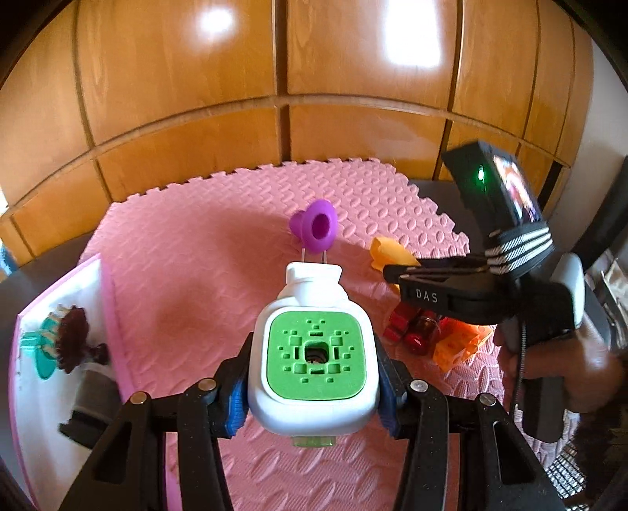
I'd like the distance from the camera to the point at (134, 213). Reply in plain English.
32.2 cm.
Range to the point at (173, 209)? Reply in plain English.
32.2 cm.
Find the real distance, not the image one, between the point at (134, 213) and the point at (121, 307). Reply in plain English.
About 21.0 cm, straight-line.
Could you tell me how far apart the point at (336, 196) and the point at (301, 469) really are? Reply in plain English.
They're about 33.6 cm apart.
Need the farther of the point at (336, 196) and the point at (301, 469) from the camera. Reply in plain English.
The point at (336, 196) sits farther back.
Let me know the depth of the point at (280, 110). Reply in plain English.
It's 35.6 cm away.
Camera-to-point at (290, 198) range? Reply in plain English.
Roughly 33.9 cm from the viewpoint.
